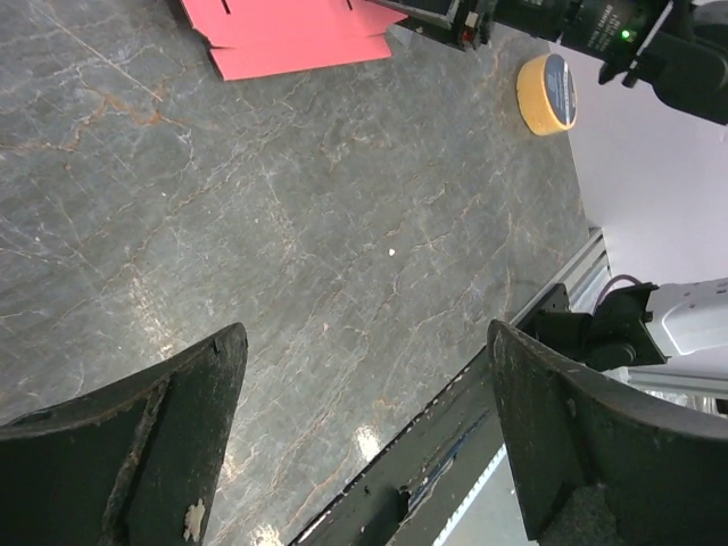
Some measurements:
- lens-to-pixel x=584, y=26 distance: 323 mm
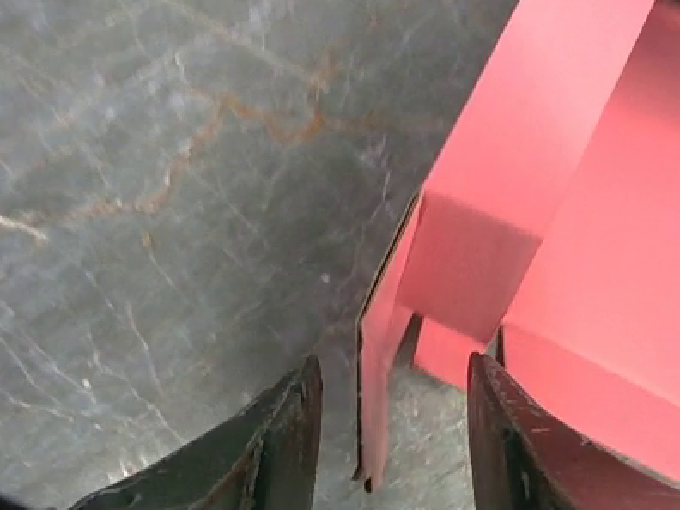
- lens-to-pixel x=613, y=234 distance: 203 mm
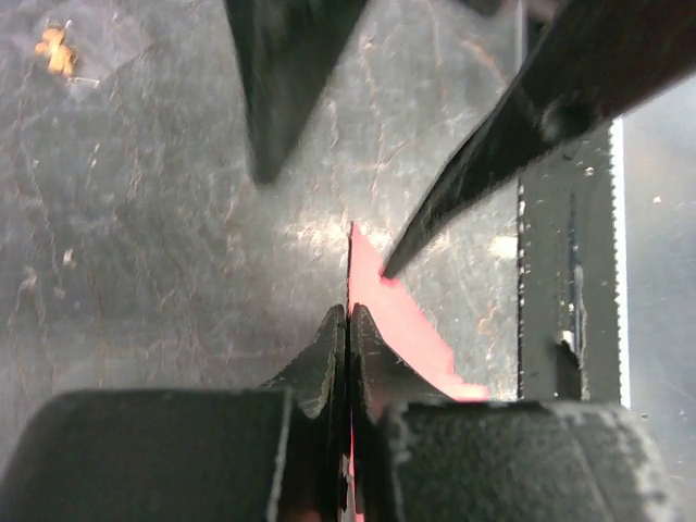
- lens-to-pixel x=35, y=86 distance: 274 mm
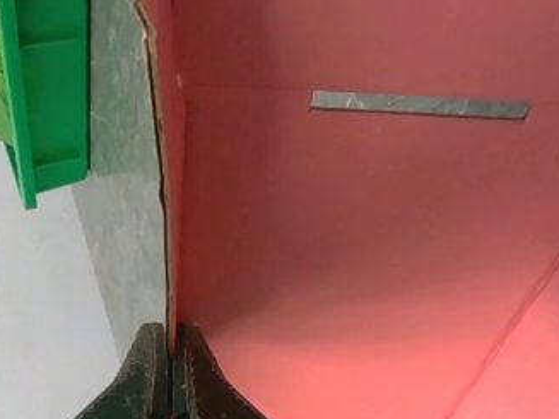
- lens-to-pixel x=262, y=341 distance: 152 mm
